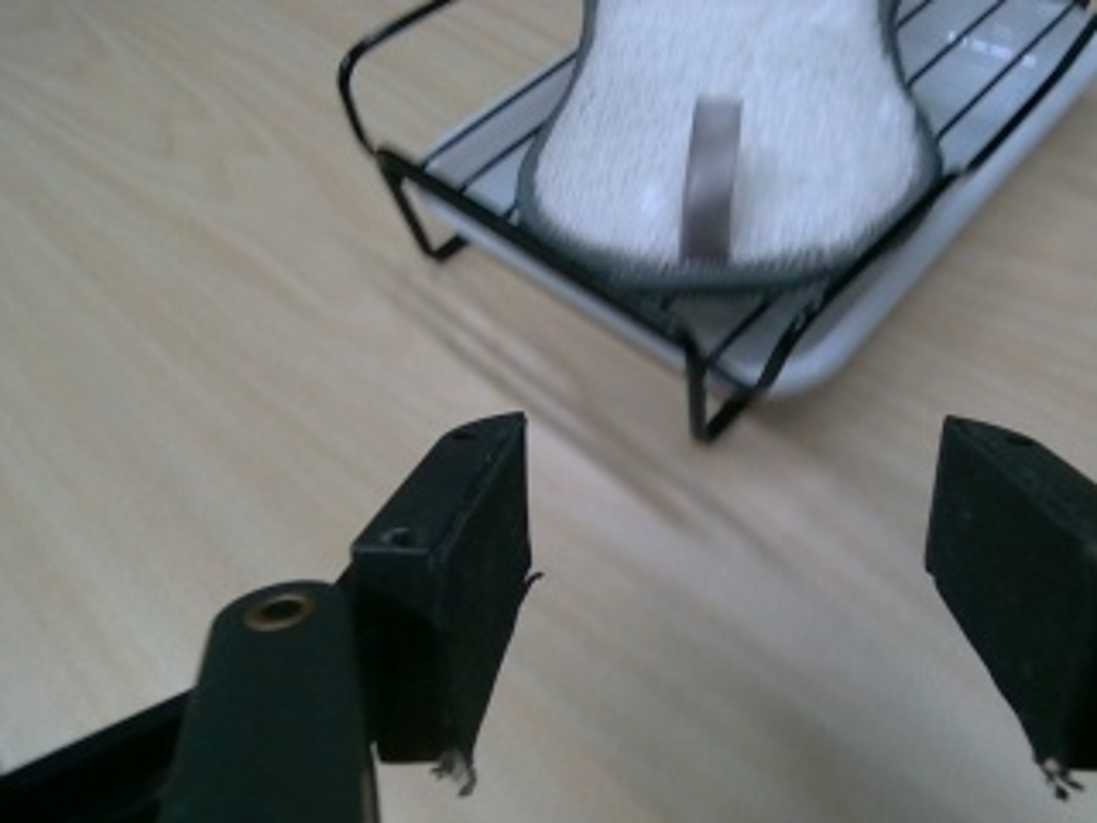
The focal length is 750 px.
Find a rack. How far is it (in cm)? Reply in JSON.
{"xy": [1002, 60], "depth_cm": 24.0}
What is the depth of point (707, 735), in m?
0.148
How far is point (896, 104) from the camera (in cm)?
17.5
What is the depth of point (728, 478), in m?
0.179
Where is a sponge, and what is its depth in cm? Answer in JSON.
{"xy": [793, 60], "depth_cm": 17.7}
